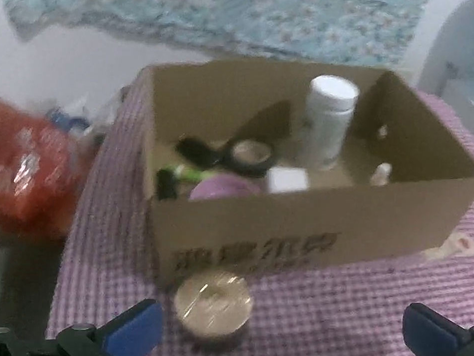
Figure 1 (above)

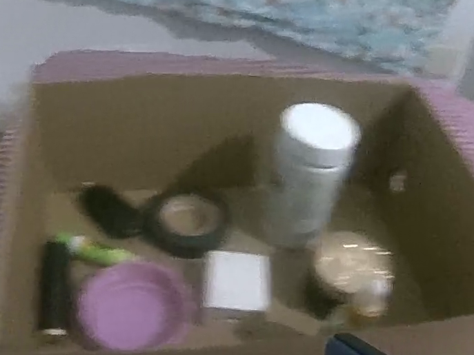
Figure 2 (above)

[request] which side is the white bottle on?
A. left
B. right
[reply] B.
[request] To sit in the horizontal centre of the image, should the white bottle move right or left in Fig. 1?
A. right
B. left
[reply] B.
